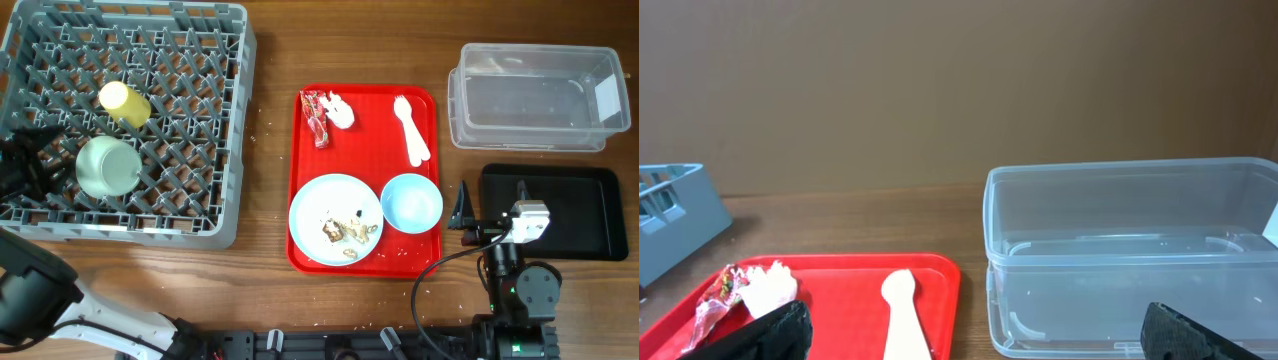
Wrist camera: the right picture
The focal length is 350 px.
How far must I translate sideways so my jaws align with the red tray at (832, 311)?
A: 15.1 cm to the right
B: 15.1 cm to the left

B: 15.1 cm to the left

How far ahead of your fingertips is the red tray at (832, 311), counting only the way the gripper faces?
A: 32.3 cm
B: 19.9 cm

B: 19.9 cm

